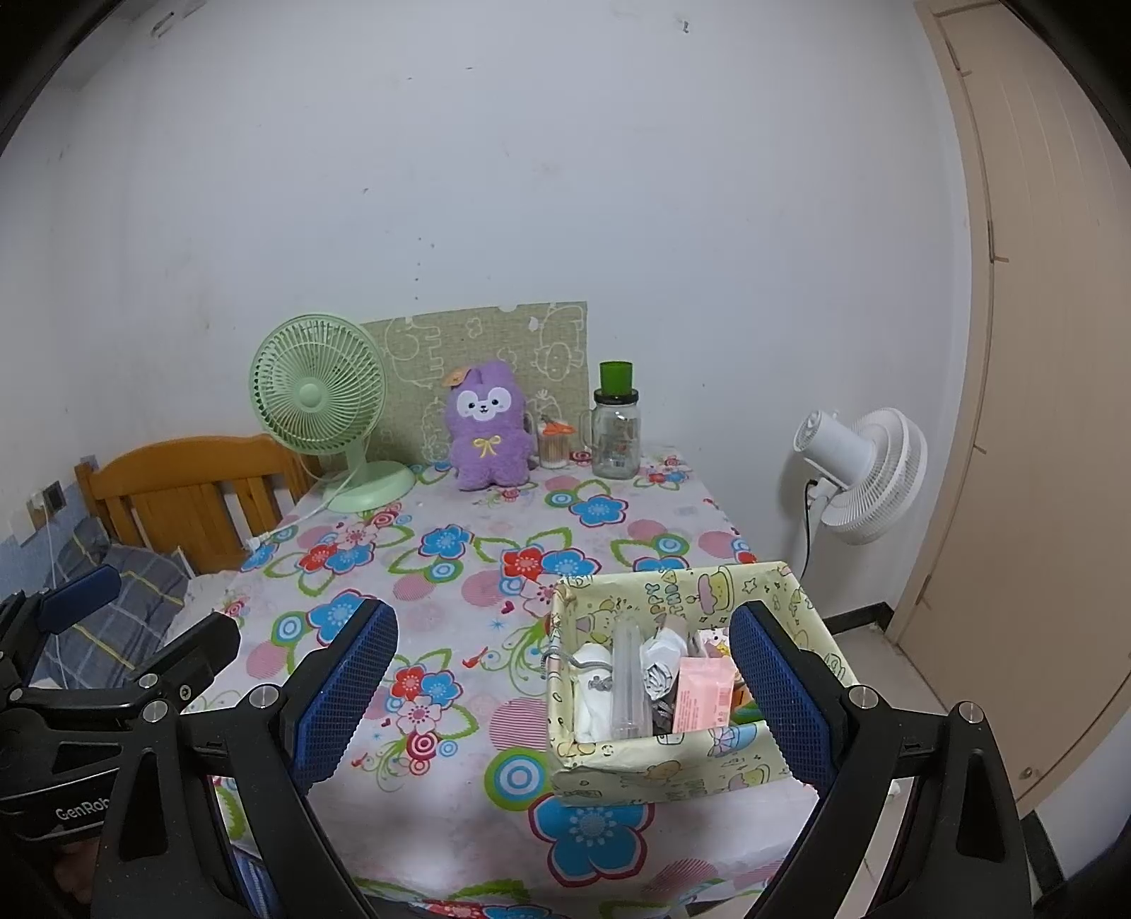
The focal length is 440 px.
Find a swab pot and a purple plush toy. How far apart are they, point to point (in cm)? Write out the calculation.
Swab pot: at (553, 444), depth ~ 75.7 cm
Purple plush toy: at (490, 426), depth ~ 69.9 cm
Gap across the image ~ 10.5 cm
Depth gap = 75.7 - 69.9 = 5.8 cm
Total distance = sqrt(gap across the image**2 + depth gap**2) = sqrt(10.5**2 + 5.8**2) = 12.0 cm
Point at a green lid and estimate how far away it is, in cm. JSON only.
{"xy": [616, 378], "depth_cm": 66.4}
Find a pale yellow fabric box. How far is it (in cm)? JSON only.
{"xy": [679, 768], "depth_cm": 20.2}
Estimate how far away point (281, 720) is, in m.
0.06
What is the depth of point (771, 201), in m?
0.65
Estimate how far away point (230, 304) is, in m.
0.65
